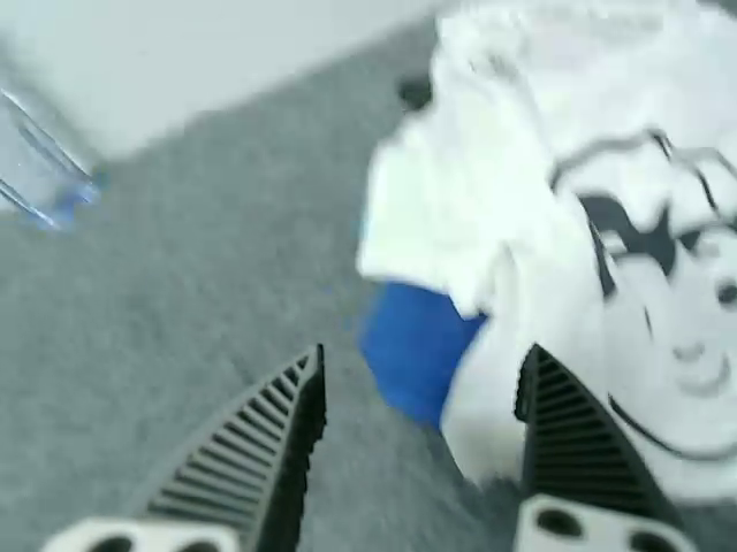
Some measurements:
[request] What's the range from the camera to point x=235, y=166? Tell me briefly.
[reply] 41.9 centimeters, roughly.
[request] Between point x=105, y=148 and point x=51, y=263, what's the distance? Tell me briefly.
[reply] It's about 12.7 centimeters.
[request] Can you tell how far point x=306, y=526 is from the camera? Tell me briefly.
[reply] Estimated at 24.3 centimeters.
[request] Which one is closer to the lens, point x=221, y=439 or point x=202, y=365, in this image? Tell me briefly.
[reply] Point x=221, y=439, I think.
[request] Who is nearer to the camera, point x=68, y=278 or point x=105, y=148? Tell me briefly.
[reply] Point x=68, y=278 is nearer the lens.
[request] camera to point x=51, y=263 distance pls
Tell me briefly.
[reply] Its depth is about 42.3 centimeters.
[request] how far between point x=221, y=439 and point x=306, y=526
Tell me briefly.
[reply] Around 17.1 centimeters.
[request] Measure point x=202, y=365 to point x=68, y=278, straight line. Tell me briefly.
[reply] Straight line: 16.7 centimeters.
